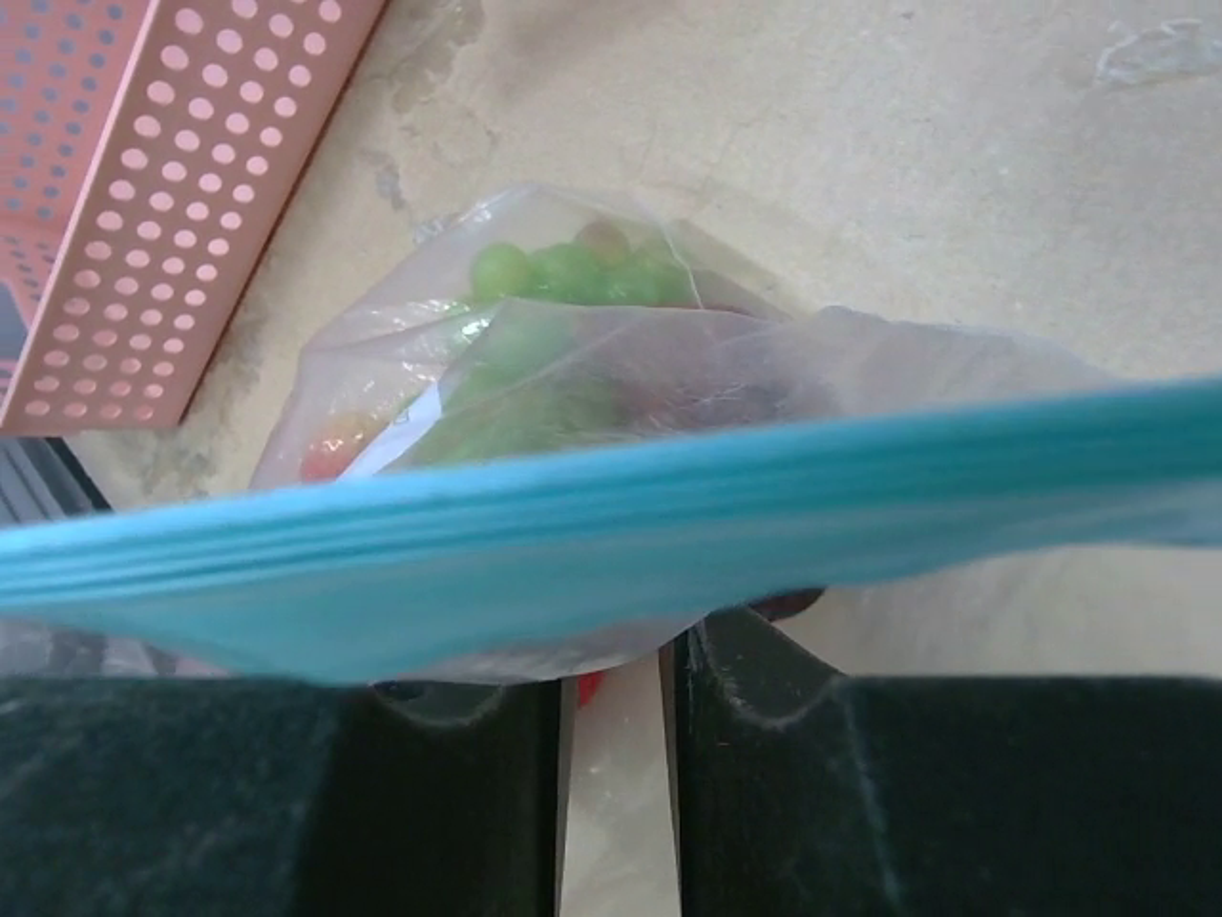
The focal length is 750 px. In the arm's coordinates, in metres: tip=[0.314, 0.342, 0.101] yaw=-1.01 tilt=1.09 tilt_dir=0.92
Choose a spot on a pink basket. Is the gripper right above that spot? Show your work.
Pink basket: at (163, 123)
Where the gripper would land: (784, 543)
Offset right in the picture ≈ -0.228 m
Offset up in the picture ≈ 0.169 m
Picture right, in the arm's axes = (cos(yaw), sin(yaw)) = (cos(-1.01), sin(-1.01)) = (0.532, -0.847)
Picture up, in the arm's axes = (-sin(yaw), cos(yaw)) = (0.847, 0.532)
Move = offset right × picture right + offset up × picture up = -0.228 × (0.532, -0.847) + 0.169 × (0.847, 0.532) = (0.022, 0.283) m
Goal = tip + move = (0.314, 0.342) + (0.022, 0.283) = (0.336, 0.625) m
Length of the move = √(0.022² + 0.283²) = 0.284 m
Lined up (within 0.02 m)? 0.284 ≥ 0.02, so no
